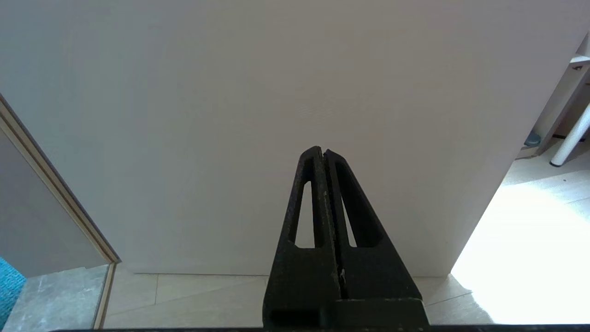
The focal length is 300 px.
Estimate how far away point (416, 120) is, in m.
0.514
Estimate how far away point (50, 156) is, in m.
0.584
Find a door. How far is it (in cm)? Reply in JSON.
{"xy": [276, 92], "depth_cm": 48.4}
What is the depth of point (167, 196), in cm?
65.1
